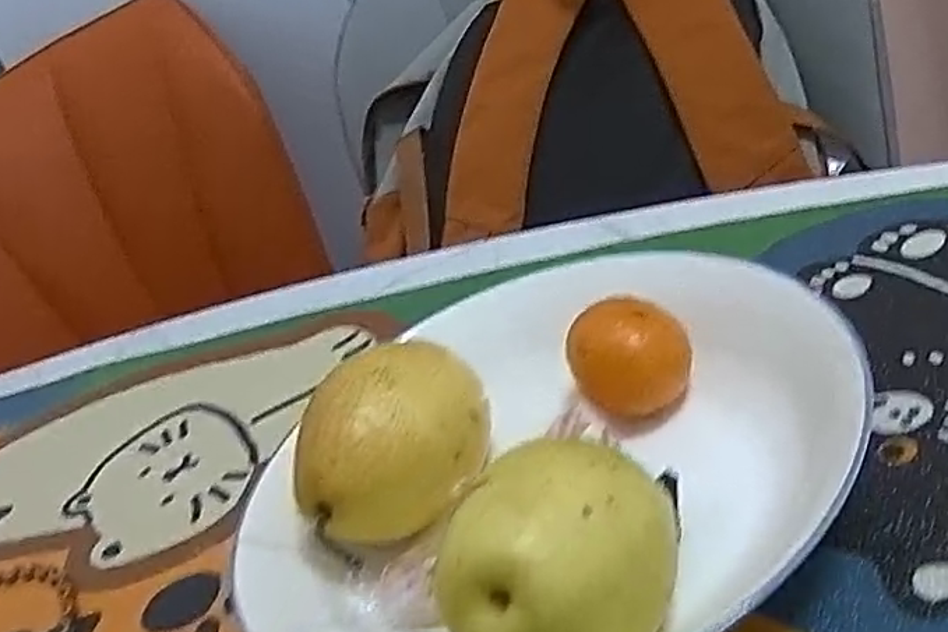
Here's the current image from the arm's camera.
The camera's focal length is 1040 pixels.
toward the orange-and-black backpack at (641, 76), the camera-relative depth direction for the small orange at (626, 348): farther
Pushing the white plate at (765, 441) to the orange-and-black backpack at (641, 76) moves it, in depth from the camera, farther
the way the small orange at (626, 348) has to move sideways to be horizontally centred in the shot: left.
